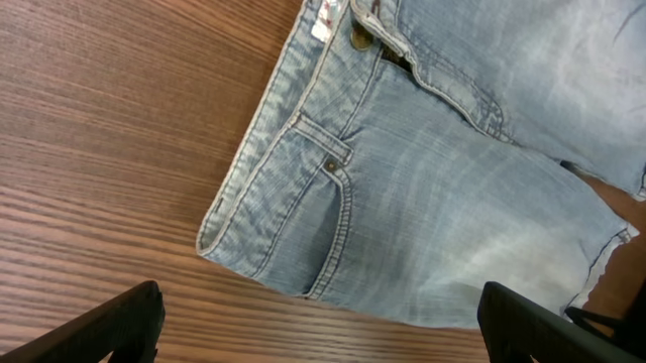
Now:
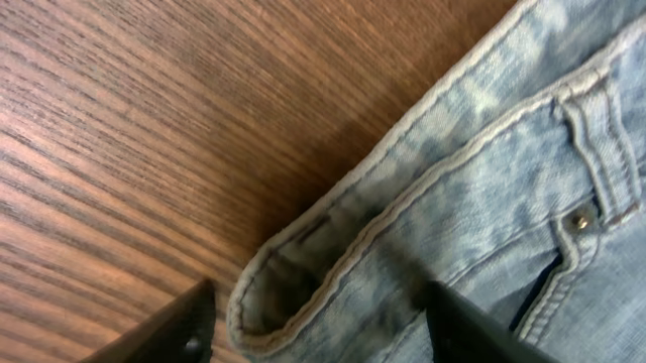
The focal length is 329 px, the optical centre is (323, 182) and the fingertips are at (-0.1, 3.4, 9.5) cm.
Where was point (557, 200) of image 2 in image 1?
[314, 160]
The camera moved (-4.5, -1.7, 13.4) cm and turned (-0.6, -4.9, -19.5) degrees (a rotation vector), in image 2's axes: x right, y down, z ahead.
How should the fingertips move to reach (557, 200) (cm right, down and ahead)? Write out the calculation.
Same point in image 1: (314, 160)
Lens distortion: small
With the camera's turn undone = (314, 160) rotated by (0.6, 4.9, 19.5) degrees = (350, 160)
Parallax in x = 350 - 557 = -207 px
Pixels from centre = 350 - 323 = 27 px
Depth = (focal length · move right - pixels from centre · move ahead) / parallax = (329 · (-4.5) - 27 · 13.4) / (-207) = (-1480.5 - 361.8) / (-207) = -1842.3 / (-207) = 8.9 cm
Right of the camera = (x - centre x) · depth / focal length = (557 - 323) · 8.9 / 329 = 6.3 cm
Down from the camera = (y - centre y) · depth / focal length = (200 - 182) · 8.9 / 329 = 0.5 cm
From the fingertips = (right, down, depth) - fingertips = (6.3, 0.5, 8.9) - (-0.1, 3.4, 9.5) = (6.4, -2.9, -0.6) cm
Between the fingers? no
